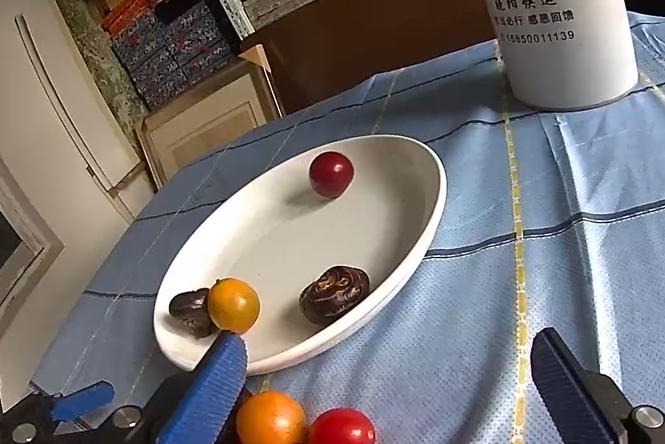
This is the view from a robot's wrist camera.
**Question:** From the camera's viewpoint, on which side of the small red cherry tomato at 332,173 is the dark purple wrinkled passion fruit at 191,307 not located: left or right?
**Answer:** right

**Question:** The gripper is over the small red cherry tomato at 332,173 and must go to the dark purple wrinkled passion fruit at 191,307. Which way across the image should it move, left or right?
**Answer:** left

